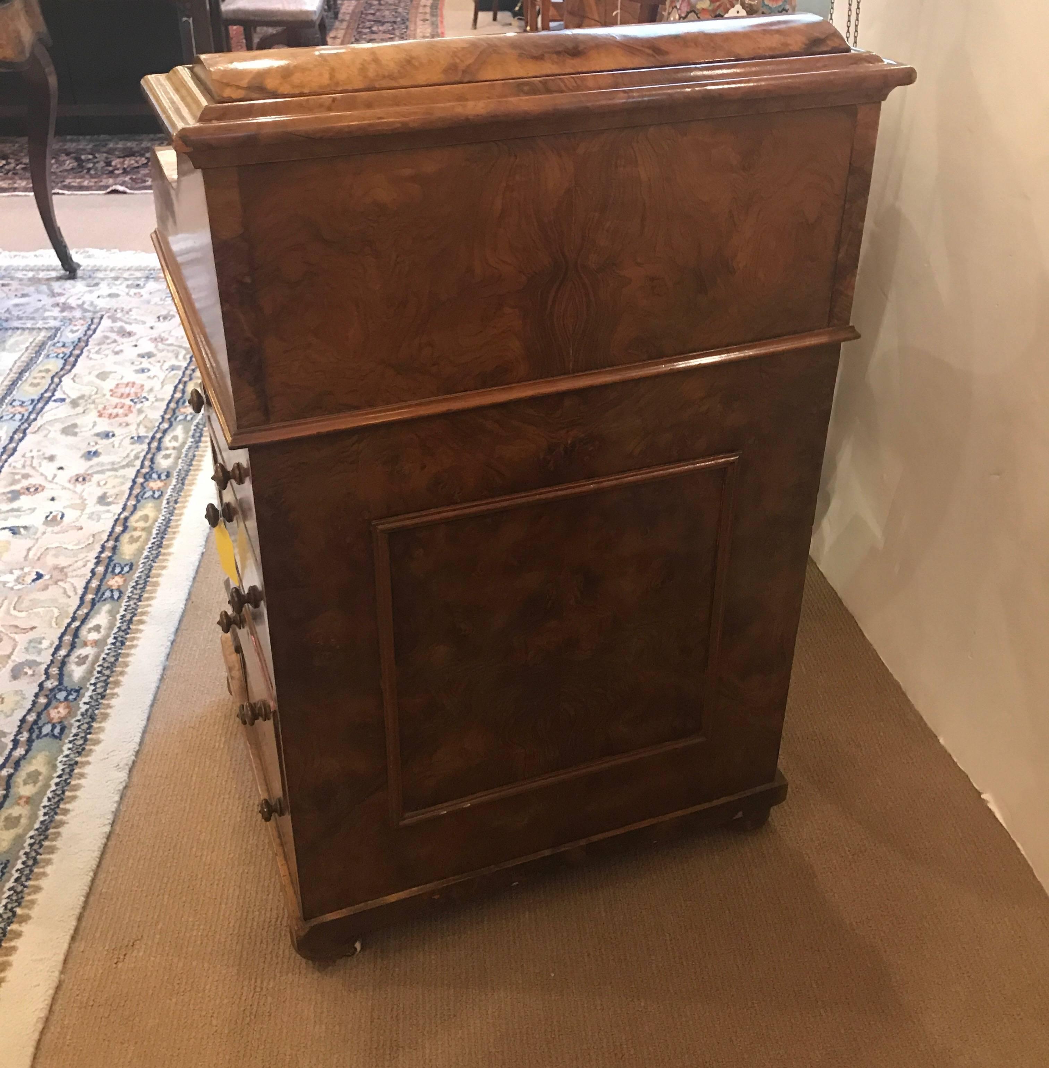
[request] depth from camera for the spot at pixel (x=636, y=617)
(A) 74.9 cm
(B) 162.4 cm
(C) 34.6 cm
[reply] B
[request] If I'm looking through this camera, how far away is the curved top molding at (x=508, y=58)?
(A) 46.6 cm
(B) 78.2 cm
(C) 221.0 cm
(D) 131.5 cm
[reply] D
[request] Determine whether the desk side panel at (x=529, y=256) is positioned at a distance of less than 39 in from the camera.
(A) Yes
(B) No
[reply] B
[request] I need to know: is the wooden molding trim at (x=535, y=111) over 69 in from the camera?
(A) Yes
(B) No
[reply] B
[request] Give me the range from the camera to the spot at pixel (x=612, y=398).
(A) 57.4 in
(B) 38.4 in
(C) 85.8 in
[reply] A
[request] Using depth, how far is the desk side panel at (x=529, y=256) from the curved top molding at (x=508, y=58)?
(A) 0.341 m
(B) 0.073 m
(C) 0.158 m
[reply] C
